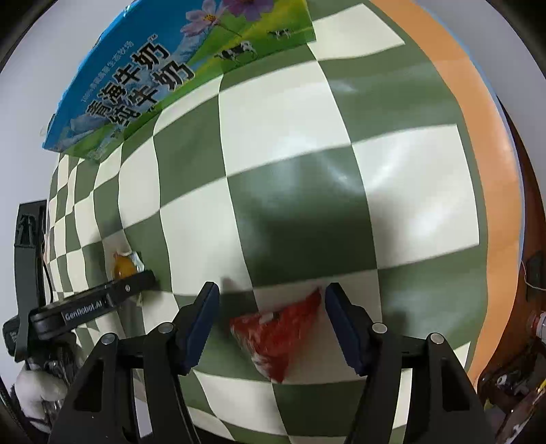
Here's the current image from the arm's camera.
Input: Say how far the point at 418,280 is from the point at 288,228. Measure in millimetres. Tell me briefly.
Output: About 89 mm apart.
Input: Checking: how far is the point at 236,103 from my camera right now in millimetres? Answer in a sentence.
Output: The point at 236,103 sits about 140 mm away.
Input: please estimate depth for the point at 294,137
Measure in millimetres. Tell me briefly.
Output: Close to 126 mm.
Input: What's the z-distance of the point at 418,280 from the camera in millimetres? Answer in a sentence.
Output: The camera is 105 mm from the point at 418,280.
Input: Estimate depth: the point at 388,107. Measure in millimetres. Answer in a sentence.
Output: The camera is 102 mm from the point at 388,107.
Input: How far is the point at 236,103 to the point at 294,137 in millimetres? Answer in a sentence.
Output: They're about 58 mm apart.
Input: From the camera's point of view, is the point at 328,187 more than 50 mm away? Yes or no?
Output: yes
